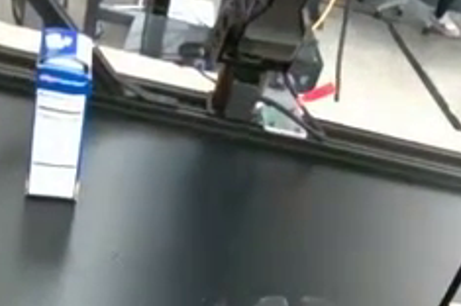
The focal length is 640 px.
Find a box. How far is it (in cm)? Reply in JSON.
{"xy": [63, 63], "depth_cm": 48.3}
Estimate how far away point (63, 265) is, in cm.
47.9
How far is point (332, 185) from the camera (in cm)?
69.4
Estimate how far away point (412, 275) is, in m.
0.593
